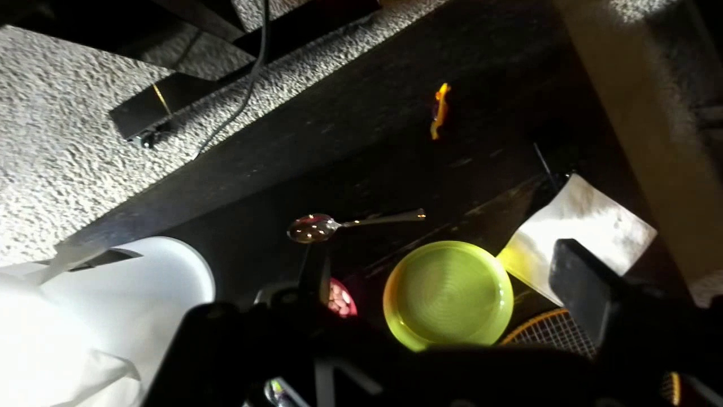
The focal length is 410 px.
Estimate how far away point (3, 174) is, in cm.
108.6
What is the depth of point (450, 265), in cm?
61.7
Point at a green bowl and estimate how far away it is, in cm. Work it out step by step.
Position in the image: (448, 290)
Edge pixels: (383, 300), (512, 288)
Size in pixels = √((512 − 383)² + (300 − 288)²) = 130 px
Real size ≈ 19.1 cm
Depth = focal length × real size ÷ size in pixels = 410 × 19.1 ÷ 130 = 60.2 cm
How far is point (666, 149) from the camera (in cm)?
96.9
